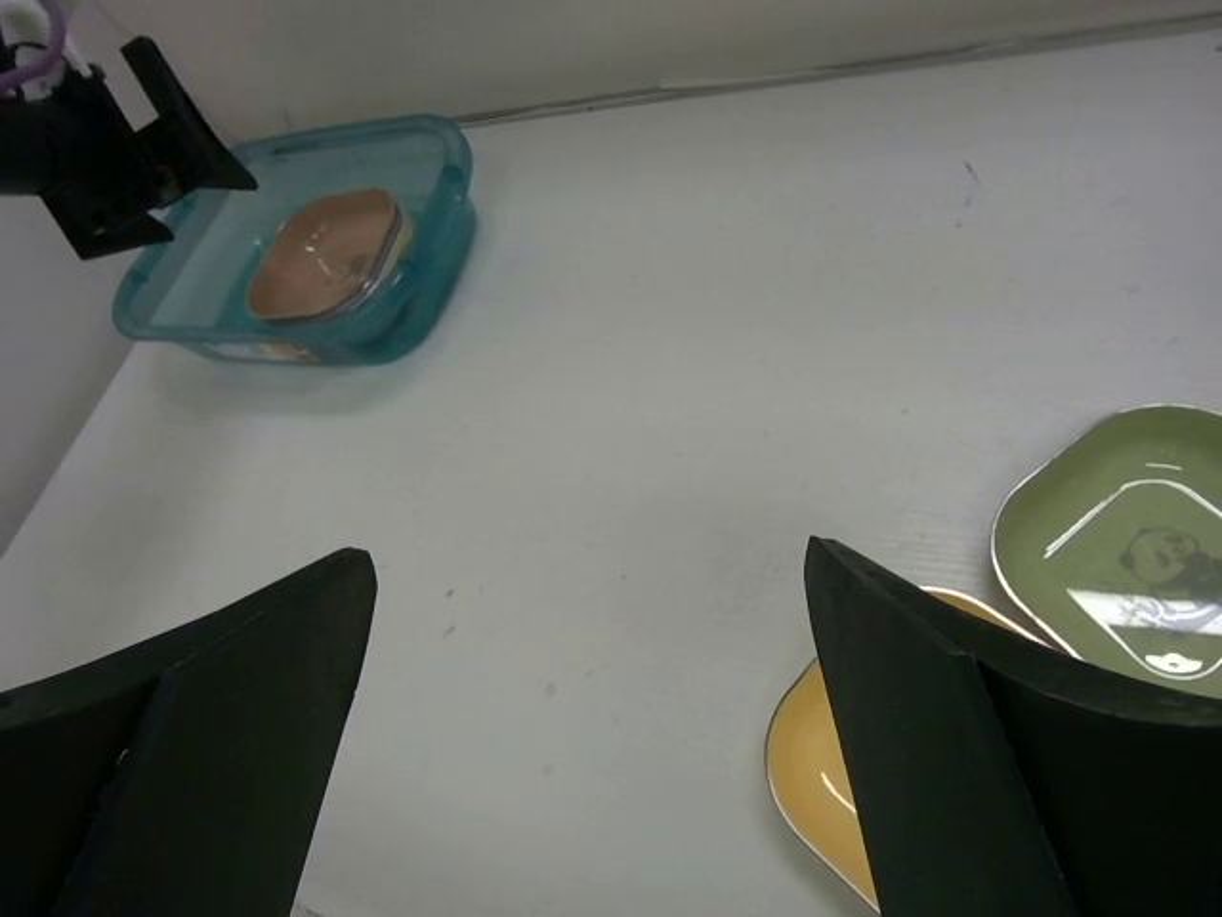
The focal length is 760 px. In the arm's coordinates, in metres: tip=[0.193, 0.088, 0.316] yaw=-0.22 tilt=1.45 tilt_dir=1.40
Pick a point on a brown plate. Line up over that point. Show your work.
Brown plate: at (808, 778)
Where the gripper would land: (807, 789)
Offset right in the image ≈ 0.001 m
Offset up in the image ≈ 0.005 m
Image right, in the arm's axes = (cos(yaw), sin(yaw)) = (cos(-0.22), sin(-0.22)) = (0.976, -0.218)
Image up, in the arm's axes = (-sin(yaw), cos(yaw)) = (0.218, 0.976)
Move = offset right * image right + offset up * image up = 0.001 * (0.976, -0.218) + 0.005 * (0.218, 0.976) = (0.002, 0.005) m
New position = tip + move = (0.193, 0.088) + (0.002, 0.005) = (0.195, 0.093) m
Distance to move = sqrt(0.002^2 + 0.005^2) = 0.005 m
Lined up already (within 0.02 m)? 0.005 < 0.02, so yes
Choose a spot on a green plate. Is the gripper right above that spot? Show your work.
Green plate: at (1110, 535)
Where the gripper would land: (807, 789)
Offset right in the image ≈ 0.170 m
Offset up in the image ≈ 0.112 m
Image right, in the arm's axes = (cos(yaw), sin(yaw)) = (cos(-0.22), sin(-0.22)) = (0.976, -0.218)
Image up, in the arm's axes = (-sin(yaw), cos(yaw)) = (0.218, 0.976)
Move = offset right * image right + offset up * image up = 0.170 * (0.976, -0.218) + 0.112 * (0.218, 0.976) = (0.190, 0.072) m
New position = tip + move = (0.193, 0.088) + (0.190, 0.072) = (0.383, 0.160) m
Distance to move = sqrt(0.190^2 + 0.072^2) = 0.203 m
Lined up (within 0.02 m)? 0.203 >= 0.02, so no
